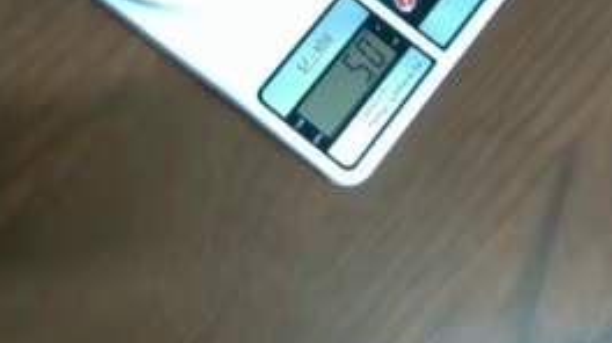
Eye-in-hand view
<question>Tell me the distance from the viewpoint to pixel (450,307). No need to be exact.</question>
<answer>~0.34 meters</answer>
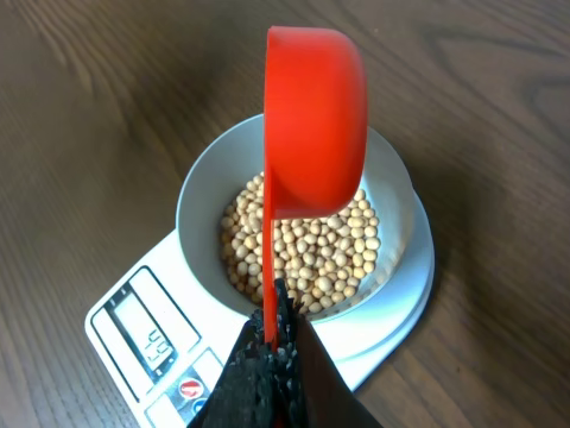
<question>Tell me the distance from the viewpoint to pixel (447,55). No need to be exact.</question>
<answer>~0.32 meters</answer>
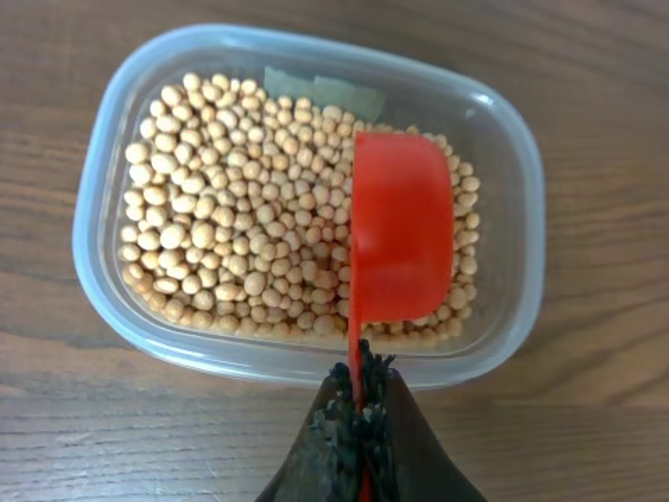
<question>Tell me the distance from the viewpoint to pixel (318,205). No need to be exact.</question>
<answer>~0.17 meters</answer>
